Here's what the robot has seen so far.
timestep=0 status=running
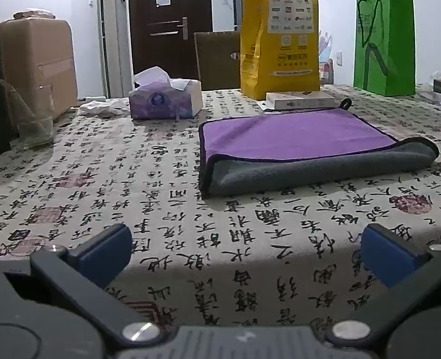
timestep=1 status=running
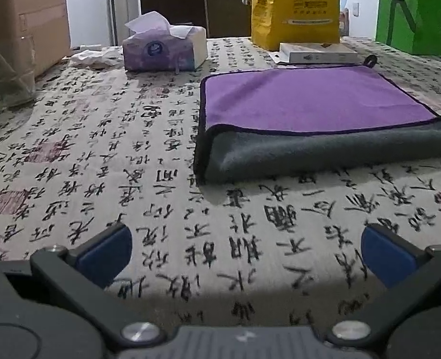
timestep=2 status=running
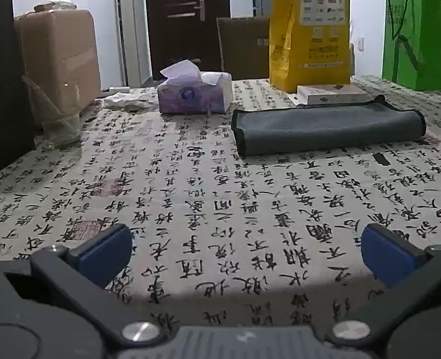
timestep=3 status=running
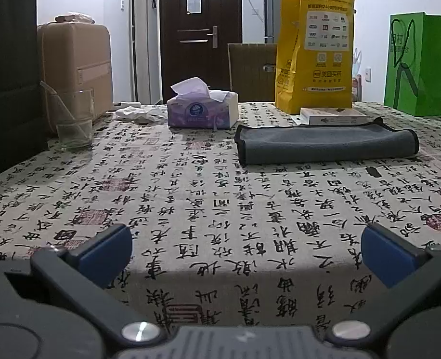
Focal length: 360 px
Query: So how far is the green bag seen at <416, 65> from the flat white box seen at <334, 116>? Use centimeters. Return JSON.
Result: {"result_cm": 30.5}
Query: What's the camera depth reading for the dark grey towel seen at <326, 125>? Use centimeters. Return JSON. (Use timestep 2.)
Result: {"result_cm": 53.5}
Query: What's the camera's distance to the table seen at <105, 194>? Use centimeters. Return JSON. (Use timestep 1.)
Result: {"result_cm": 28.7}
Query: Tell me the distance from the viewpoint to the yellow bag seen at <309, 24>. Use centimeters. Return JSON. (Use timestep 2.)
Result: {"result_cm": 72.4}
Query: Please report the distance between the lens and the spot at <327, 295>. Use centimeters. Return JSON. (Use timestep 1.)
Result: {"result_cm": 19.8}
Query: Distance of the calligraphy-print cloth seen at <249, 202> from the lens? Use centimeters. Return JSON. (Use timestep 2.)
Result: {"result_cm": 38.1}
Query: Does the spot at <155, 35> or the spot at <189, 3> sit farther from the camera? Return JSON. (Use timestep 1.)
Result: {"result": "spot at <189, 3>"}
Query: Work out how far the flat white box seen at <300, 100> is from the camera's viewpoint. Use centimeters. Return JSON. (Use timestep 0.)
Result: {"result_cm": 71.8}
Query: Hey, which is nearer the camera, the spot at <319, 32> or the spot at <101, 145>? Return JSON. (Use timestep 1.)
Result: {"result": "spot at <101, 145>"}
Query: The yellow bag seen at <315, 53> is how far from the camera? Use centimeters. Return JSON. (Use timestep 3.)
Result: {"result_cm": 78.4}
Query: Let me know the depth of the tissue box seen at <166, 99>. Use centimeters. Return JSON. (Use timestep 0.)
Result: {"result_cm": 69.4}
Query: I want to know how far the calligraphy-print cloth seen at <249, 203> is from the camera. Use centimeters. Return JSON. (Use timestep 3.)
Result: {"result_cm": 40.6}
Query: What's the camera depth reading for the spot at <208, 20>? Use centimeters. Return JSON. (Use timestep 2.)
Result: {"result_cm": 463.8}
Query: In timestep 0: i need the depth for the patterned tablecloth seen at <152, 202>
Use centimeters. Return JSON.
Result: {"result_cm": 37.6}
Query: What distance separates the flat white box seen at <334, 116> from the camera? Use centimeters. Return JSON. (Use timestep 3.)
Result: {"result_cm": 73.0}
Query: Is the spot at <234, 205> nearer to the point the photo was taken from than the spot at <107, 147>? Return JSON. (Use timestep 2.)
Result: {"result": true}
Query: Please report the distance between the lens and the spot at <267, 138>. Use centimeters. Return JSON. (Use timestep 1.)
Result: {"result_cm": 32.1}
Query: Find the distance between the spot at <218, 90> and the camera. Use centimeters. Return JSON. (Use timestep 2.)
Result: {"result_cm": 66.4}
